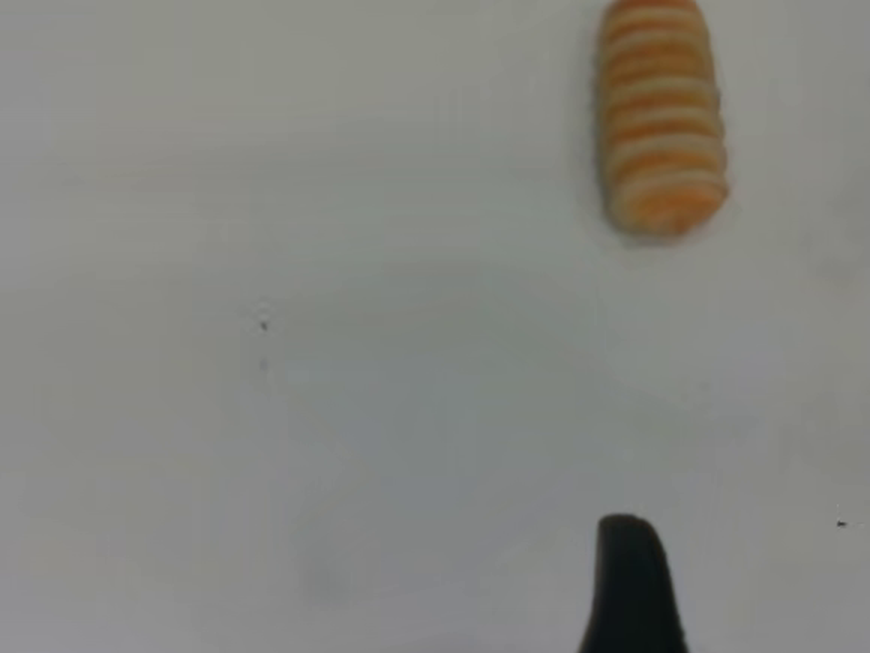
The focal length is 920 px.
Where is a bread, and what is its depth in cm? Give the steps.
Position in the image: (660, 113)
Edge pixels: (596, 120), (722, 120)
Apparent span = 722 − 596 = 126 px
Actual span ≈ 6.6 cm
Depth = focal length × actual span ÷ apparent span = 920 × 6.6 ÷ 126 = 48.2 cm
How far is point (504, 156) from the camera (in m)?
0.51
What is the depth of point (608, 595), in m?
0.10
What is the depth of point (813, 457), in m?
0.45
